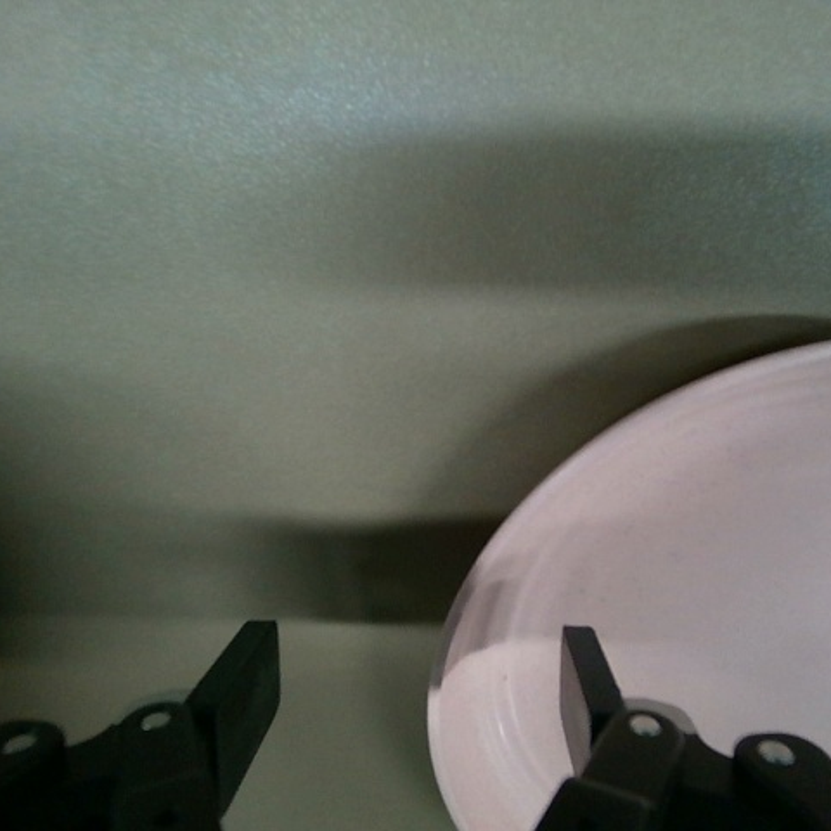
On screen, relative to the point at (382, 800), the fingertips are higher.
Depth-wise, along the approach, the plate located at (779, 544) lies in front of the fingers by 0.7cm.
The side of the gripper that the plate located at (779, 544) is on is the right.
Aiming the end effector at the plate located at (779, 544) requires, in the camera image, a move up.
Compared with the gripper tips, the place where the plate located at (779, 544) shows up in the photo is higher.
